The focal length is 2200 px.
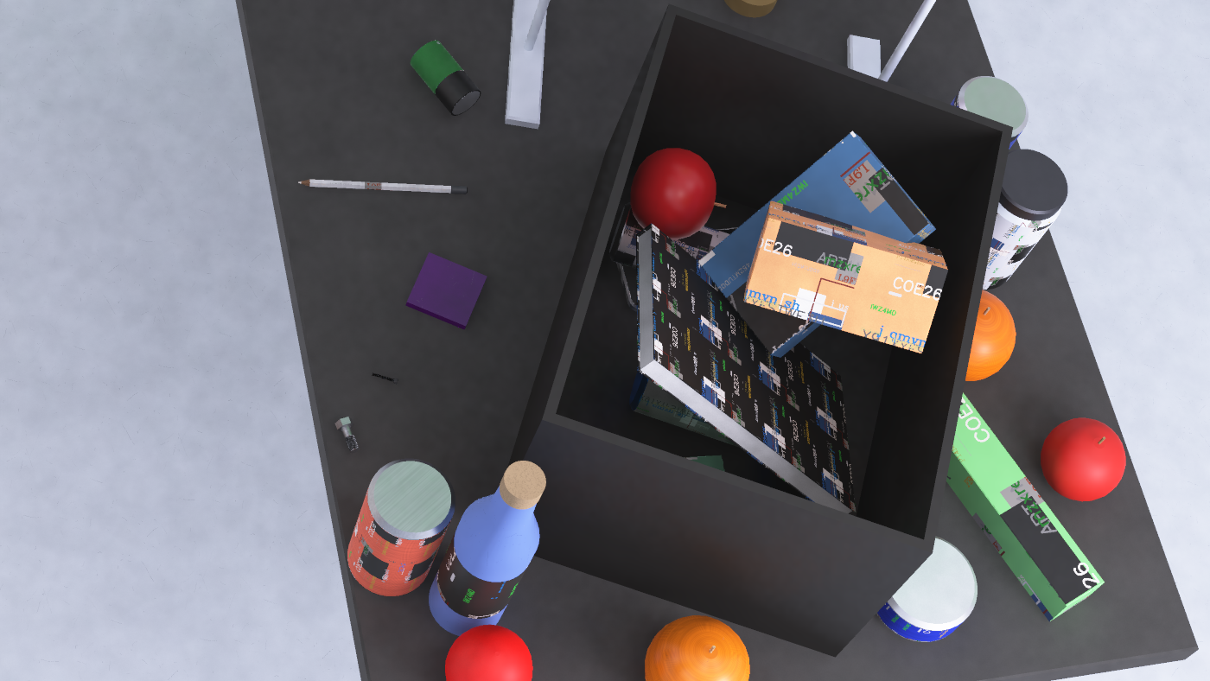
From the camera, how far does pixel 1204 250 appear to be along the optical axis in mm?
2958

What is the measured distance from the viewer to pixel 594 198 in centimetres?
189.2

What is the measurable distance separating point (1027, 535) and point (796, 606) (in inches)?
9.31

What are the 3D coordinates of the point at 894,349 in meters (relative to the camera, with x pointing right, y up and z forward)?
(0.253, -0.008, 1.926)

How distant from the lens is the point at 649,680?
1698mm

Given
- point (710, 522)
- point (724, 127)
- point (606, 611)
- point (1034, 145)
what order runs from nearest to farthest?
point (710, 522)
point (606, 611)
point (724, 127)
point (1034, 145)

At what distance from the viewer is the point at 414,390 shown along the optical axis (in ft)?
5.944

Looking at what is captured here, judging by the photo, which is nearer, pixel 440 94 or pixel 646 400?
pixel 646 400

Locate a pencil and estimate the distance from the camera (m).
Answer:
(385,186), 1.890 m

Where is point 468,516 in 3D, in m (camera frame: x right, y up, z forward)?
(-0.099, -0.128, 1.604)

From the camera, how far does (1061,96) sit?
9.932 ft

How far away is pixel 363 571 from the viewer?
5.562ft

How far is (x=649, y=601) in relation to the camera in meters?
1.772

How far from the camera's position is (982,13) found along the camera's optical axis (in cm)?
306.5

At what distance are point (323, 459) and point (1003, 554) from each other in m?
0.577

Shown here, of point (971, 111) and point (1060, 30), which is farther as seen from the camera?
point (1060, 30)

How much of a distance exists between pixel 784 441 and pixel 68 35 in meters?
1.341

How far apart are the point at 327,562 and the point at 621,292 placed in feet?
2.312
